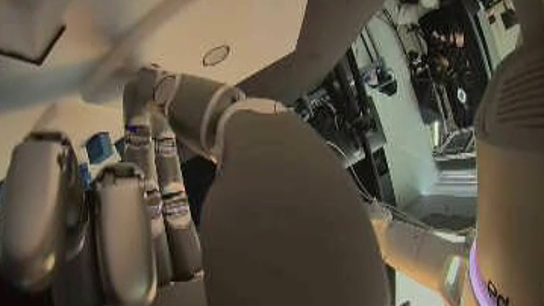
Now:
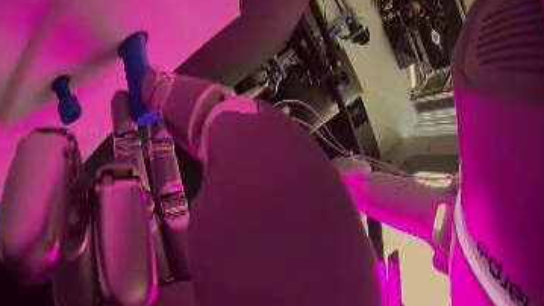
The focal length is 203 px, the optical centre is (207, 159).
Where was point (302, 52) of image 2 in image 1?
[333, 93]
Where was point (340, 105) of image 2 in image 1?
[366, 150]
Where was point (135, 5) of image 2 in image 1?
[229, 21]
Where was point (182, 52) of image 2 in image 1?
[242, 72]
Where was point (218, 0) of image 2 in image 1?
[283, 34]
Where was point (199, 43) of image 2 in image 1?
[256, 67]
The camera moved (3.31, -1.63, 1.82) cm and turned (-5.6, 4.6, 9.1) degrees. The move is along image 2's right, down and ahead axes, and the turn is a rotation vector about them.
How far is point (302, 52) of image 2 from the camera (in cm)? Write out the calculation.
Same point in image 1: (333, 93)
Lens distortion: too large to triangulate
Depth ≈ 53.8 cm
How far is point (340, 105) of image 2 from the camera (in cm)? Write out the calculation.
Same point in image 1: (366, 150)
Lens distortion: too large to triangulate
Depth ≈ 51.7 cm
